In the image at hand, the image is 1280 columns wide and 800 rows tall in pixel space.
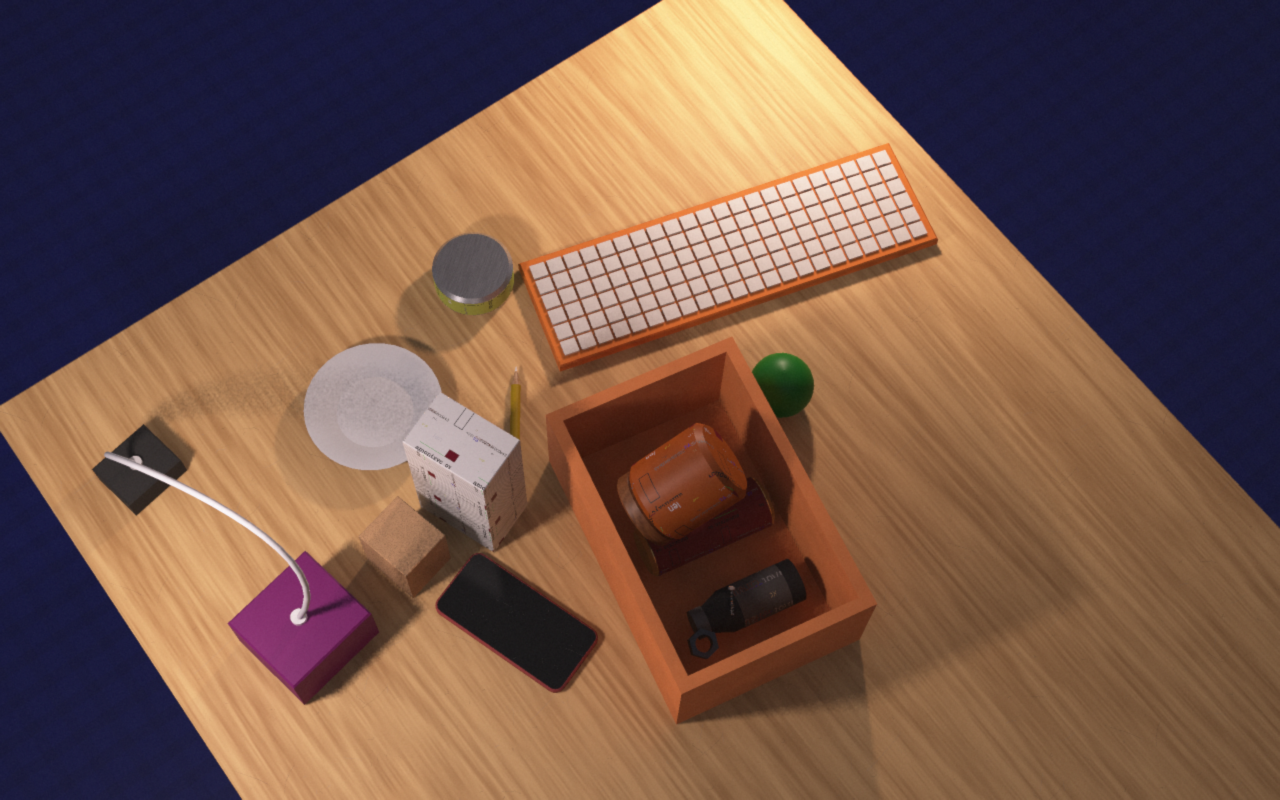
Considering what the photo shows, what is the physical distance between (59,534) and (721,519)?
1.35m

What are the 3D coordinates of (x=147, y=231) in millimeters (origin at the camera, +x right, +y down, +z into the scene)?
(-808, -276, 2852)

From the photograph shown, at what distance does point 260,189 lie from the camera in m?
2.89

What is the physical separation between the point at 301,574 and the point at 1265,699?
3.055 feet

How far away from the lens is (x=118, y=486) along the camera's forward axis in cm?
172.1

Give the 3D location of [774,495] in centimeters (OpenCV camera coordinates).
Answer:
(13.5, 9.6, 174.5)

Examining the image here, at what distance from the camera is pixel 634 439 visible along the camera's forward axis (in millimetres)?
1784

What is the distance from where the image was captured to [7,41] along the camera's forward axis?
9.824 ft

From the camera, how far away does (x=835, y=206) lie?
6.175 ft

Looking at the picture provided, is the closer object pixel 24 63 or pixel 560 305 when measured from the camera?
pixel 560 305

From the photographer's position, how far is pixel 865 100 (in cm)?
195.7

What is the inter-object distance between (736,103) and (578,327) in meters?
0.34

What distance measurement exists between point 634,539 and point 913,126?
1.46 metres

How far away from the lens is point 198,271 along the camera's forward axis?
2.82 metres

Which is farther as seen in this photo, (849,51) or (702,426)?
(849,51)

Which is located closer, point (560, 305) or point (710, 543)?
point (710, 543)

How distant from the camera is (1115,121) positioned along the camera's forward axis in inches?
117.06
